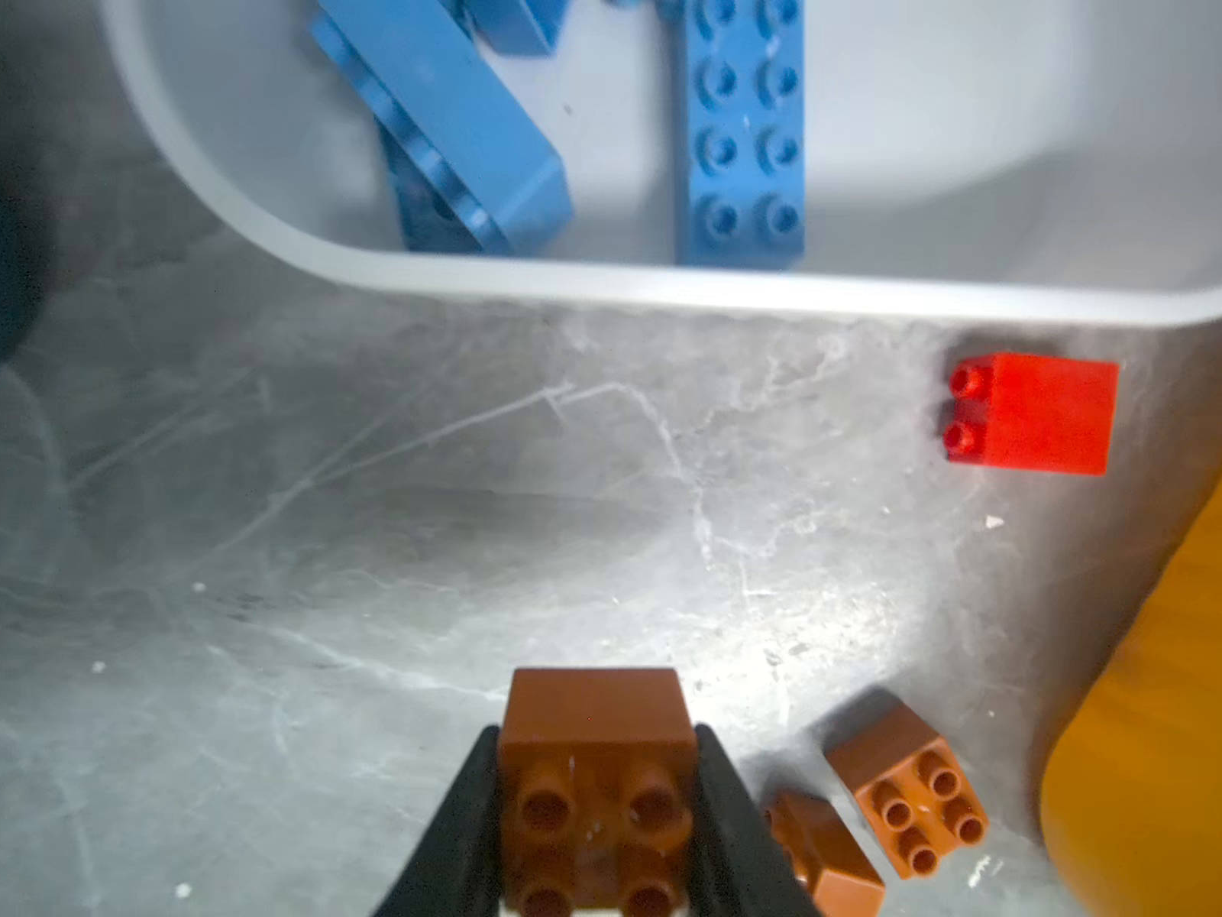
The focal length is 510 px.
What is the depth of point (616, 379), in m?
0.160
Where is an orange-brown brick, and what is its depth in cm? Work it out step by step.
Location: (897, 766)
Opposite edges: (867, 819), (958, 764)
Apparent size = sqrt((958 - 867)^2 + (819 - 764)^2) = 106 px
Real size ≈ 3.0 cm
Distance = focal length * real size / apparent size = 510 * 3.0 / 106 = 14.4 cm
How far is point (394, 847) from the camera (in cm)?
16.7
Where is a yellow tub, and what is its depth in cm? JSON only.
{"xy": [1203, 781], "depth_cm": 13.0}
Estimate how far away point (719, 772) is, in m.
0.078
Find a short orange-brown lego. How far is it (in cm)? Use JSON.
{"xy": [836, 873], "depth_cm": 13.9}
